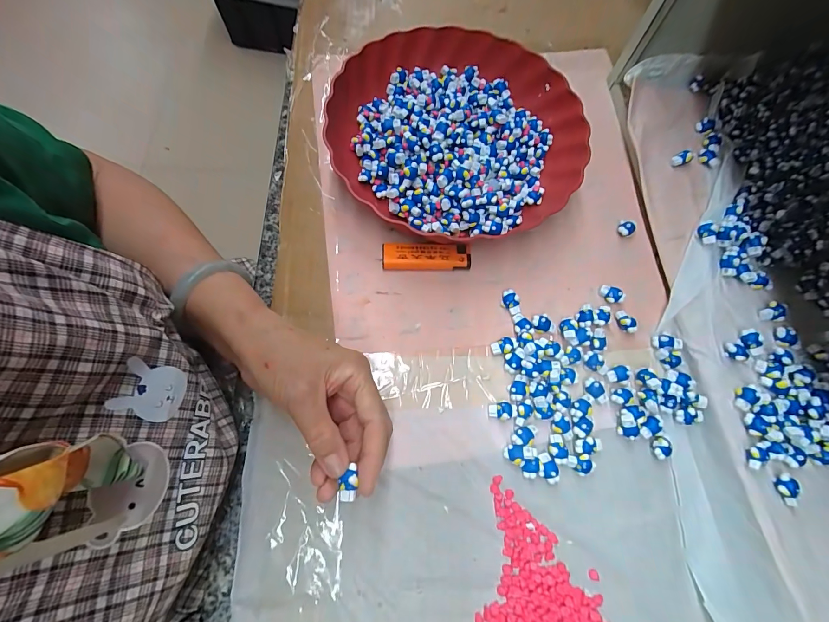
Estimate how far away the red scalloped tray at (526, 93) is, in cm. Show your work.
Endpoints: (323, 133), (589, 133)
Actual size ~ 25.9 cm
Size in pixels = 589 - 323 = 266 px
Focal length ~ 360 px
Depth = focal length * actual size / size in pixels = 360 * 25.9 / 266 = 35.1 cm
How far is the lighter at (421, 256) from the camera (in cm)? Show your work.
Endpoints: (382, 256), (470, 257)
Actual size ~ 8.1 cm
Size in pixels = sqrt((470 - 382)**2 + (257 - 256)**2) = 88 px
Depth = focal length * actual size / size in pixels = 360 * 8.1 / 88 = 33.1 cm
